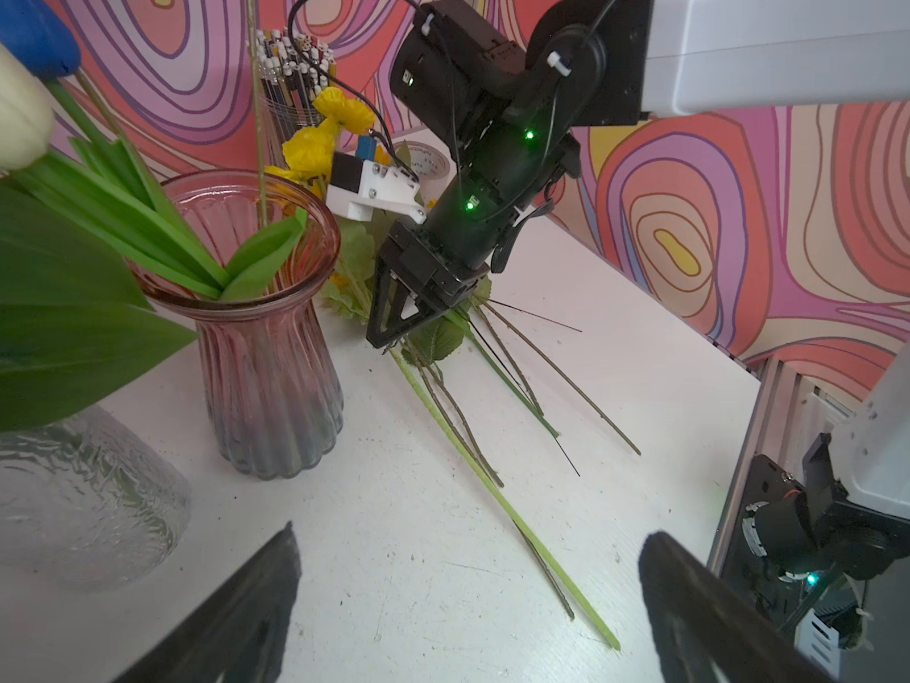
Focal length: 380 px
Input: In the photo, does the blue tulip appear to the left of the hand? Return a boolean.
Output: true
